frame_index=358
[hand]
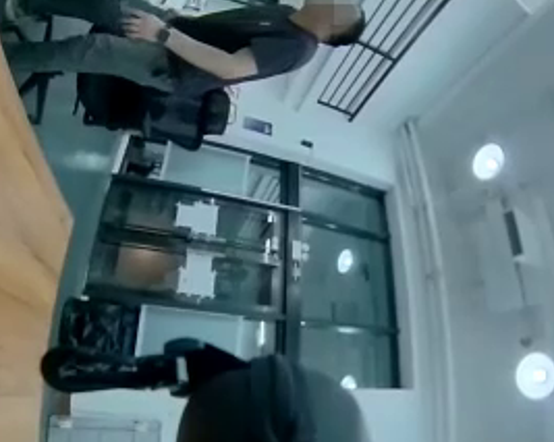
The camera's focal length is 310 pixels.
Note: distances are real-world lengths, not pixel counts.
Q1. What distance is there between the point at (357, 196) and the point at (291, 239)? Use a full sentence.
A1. Measured point to point, the point at (357, 196) and the point at (291, 239) are 5.1 ft apart.

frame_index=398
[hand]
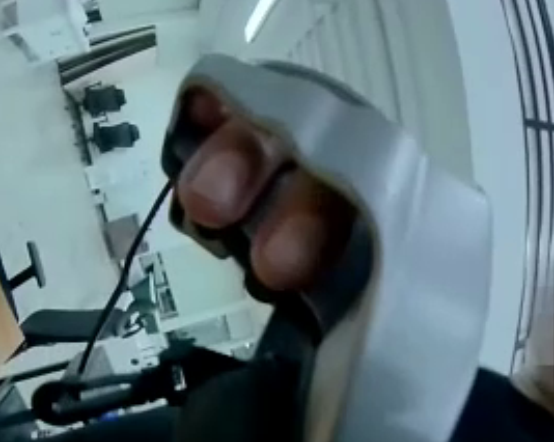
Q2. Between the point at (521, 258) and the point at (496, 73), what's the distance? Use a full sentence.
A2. The distance of the point at (521, 258) from the point at (496, 73) is about 3.5 ft.

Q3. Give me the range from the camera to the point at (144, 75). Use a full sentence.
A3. By my estimate, the point at (144, 75) is 16.4 ft from the camera.

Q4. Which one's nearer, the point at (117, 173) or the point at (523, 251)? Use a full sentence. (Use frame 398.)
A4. Comparing the point at (117, 173) and the point at (523, 251), the smaller distance from the camera belongs to the point at (523, 251).

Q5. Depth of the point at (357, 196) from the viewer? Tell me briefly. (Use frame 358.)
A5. The scene depth at the point at (357, 196) is 16.9 ft.

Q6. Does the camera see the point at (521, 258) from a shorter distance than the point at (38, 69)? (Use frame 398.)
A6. yep

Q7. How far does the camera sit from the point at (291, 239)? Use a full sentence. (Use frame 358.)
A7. The z-distance from the camera to the point at (291, 239) is 14.1 ft.

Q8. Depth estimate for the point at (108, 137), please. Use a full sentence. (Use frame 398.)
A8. Looking through the camera, the point at (108, 137) is about 16.2 ft away.

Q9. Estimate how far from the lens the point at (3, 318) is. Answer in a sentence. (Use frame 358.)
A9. The distance from the camera to the point at (3, 318) comes out to 1.4 ft.

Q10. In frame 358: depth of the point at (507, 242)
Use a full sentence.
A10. The range from the camera to the point at (507, 242) is 11.6 ft.

